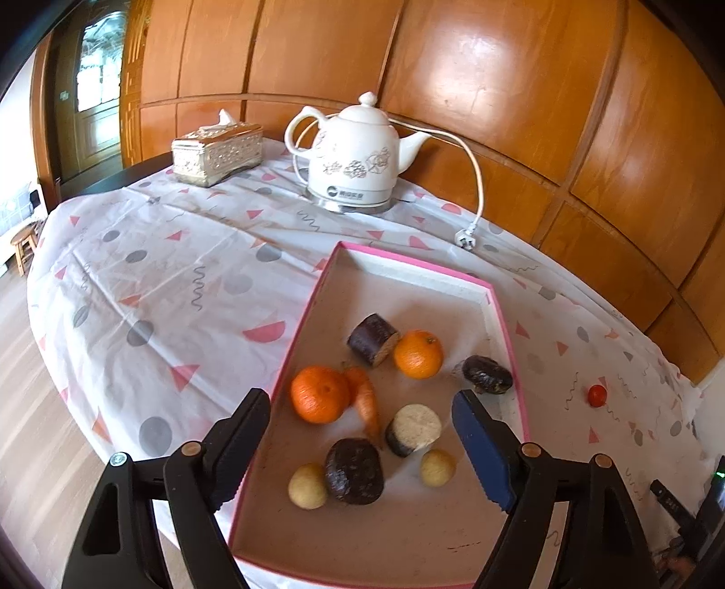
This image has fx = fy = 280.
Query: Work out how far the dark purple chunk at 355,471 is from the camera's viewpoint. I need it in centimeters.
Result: 13.0 centimeters
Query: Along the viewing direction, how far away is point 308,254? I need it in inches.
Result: 12.5 inches
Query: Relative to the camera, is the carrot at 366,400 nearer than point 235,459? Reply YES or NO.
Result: NO
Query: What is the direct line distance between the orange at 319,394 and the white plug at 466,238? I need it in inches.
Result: 13.5 inches
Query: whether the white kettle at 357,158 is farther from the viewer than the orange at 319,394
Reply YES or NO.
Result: YES
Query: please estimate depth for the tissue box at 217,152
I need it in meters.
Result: 0.397 meters
